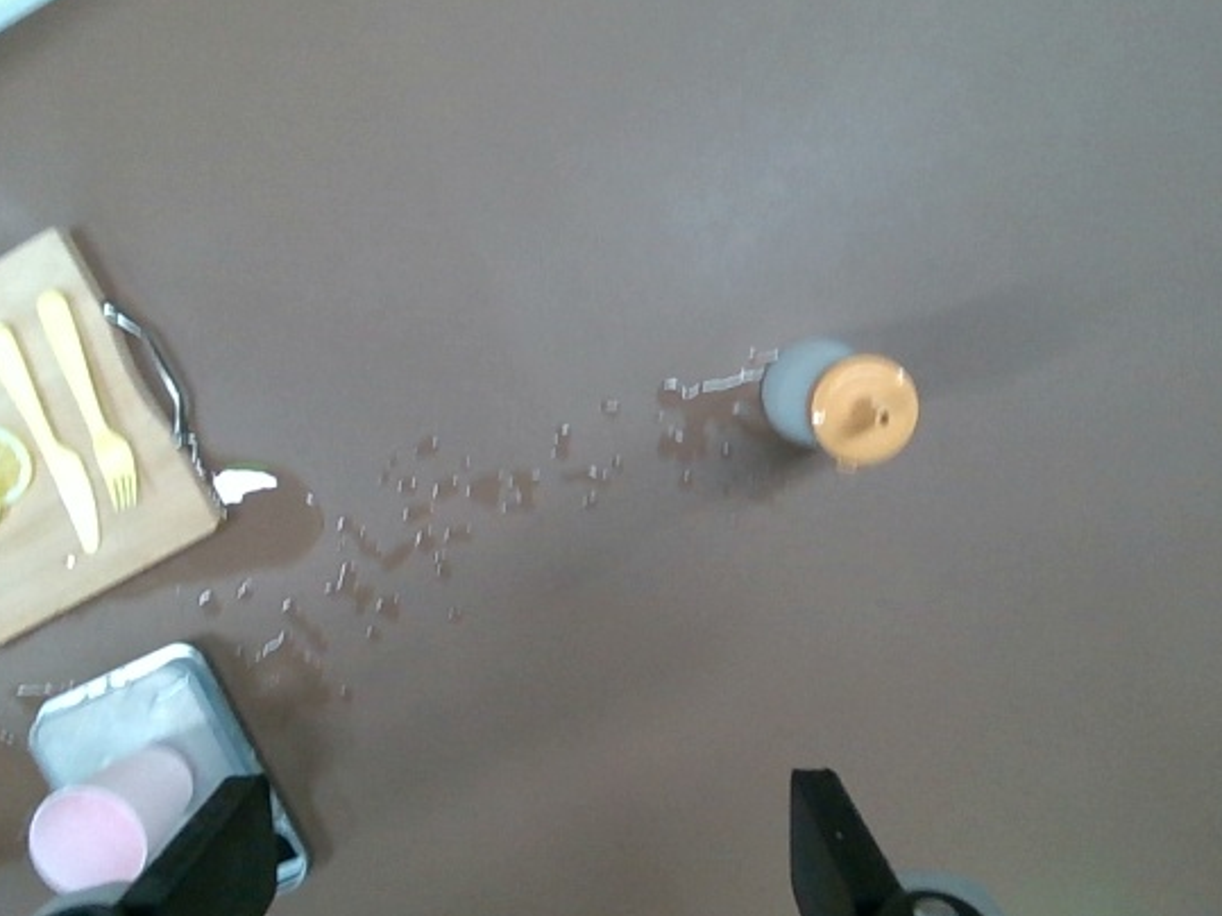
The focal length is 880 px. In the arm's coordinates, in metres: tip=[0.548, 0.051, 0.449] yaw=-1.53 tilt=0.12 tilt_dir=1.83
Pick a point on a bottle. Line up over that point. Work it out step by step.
Bottle: pixel (837, 402)
Going straight down, the gripper lands at: (647, 456)
Error right in the image ≈ 0.103 m
Error up in the image ≈ 0.050 m
Image right, in the arm's axes = (cos(yaw), sin(yaw)) = (cos(-1.53), sin(-1.53)) = (0.041, -0.999)
Image up, in the arm's axes = (-sin(yaw), cos(yaw)) = (0.999, 0.041)
Move = error right × image right + error up × image up = 0.103 × (0.041, -0.999) + 0.050 × (0.999, 0.041) = (0.054, -0.101) m
Goal = tip + move = (0.548, 0.051) + (0.054, -0.101) = (0.602, -0.050) m
Length of the move = √(0.054² + (-0.101)²) = 0.115 m
Lined up before moving (within 0.02 m)? 0.115 ≥ 0.02, so no
